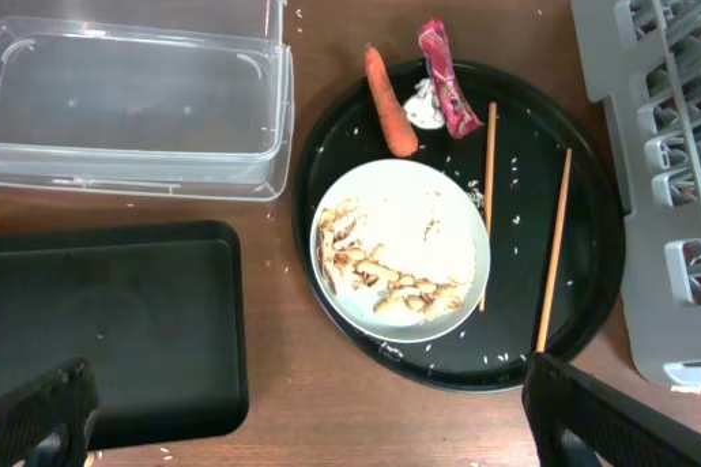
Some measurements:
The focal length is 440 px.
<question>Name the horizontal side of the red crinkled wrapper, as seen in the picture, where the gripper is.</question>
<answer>Left.</answer>
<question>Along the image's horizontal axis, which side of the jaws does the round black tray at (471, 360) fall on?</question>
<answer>Right.</answer>
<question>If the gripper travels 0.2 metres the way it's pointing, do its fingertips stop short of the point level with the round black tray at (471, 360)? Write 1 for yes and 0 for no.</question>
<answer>1</answer>
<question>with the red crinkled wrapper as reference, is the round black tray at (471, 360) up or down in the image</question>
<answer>Down.</answer>
